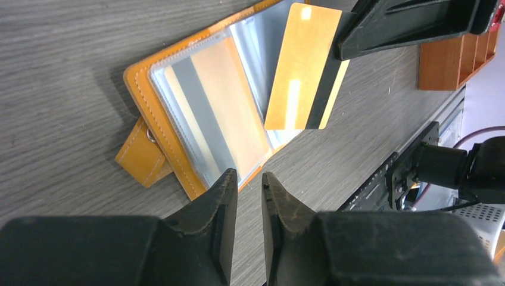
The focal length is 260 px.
Within 2 cm, is the end effector aimed at the gold credit card at (311, 71)?
=> no
Within 2 cm, is the end effector aimed at the card holder at (199, 86)?
=> no
how far in front of the tool tip is the gold credit card at (311, 71), along the approach
Tell me briefly.
=> Still 6.6 cm.
